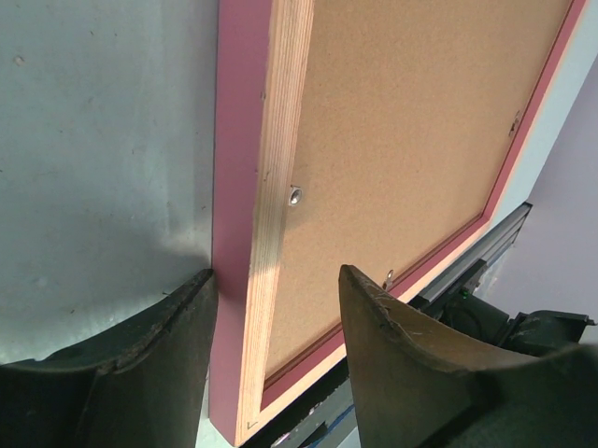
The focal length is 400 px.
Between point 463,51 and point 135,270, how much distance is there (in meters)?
0.202

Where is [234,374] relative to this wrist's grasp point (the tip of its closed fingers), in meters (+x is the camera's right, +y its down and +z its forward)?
(-0.018, 0.044, 0.017)

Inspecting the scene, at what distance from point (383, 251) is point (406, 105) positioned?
0.093 m

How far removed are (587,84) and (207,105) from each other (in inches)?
26.84

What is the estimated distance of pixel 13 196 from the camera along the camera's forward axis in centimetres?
8.7

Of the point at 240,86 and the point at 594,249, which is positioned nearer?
the point at 240,86

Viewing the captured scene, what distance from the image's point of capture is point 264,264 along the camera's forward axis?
14.0cm

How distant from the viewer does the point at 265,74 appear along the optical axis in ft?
0.339

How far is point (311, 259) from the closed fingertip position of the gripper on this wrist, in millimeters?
41

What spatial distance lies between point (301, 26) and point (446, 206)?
24.1 centimetres

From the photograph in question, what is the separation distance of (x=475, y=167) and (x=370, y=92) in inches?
7.66

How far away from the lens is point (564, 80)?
47.8cm

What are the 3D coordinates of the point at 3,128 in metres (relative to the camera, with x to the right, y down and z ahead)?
(-0.062, -0.020, 0.080)

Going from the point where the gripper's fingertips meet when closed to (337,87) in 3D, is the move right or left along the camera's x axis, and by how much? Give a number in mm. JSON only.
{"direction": "right", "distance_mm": 24}

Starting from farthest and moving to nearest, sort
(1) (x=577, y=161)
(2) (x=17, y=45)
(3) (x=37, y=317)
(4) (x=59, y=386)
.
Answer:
(1) (x=577, y=161)
(3) (x=37, y=317)
(2) (x=17, y=45)
(4) (x=59, y=386)

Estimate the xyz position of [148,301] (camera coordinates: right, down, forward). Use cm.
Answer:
(-5.1, 2.6, 13.2)

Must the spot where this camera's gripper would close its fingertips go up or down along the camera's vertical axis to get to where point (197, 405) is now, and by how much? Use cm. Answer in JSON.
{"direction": "down", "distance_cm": 3.6}

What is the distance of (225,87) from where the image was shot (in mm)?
113

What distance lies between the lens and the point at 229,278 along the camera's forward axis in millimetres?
143

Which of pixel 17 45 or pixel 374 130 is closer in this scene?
pixel 17 45

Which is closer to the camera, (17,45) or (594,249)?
(17,45)

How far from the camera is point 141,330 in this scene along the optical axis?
8.4 centimetres

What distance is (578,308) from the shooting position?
70.4 cm

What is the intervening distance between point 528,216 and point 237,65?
0.735 metres

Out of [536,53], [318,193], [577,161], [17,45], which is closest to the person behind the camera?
[17,45]

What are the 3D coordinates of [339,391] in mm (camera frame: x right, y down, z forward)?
(34, 143, 342)

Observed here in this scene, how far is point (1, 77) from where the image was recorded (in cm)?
7.6
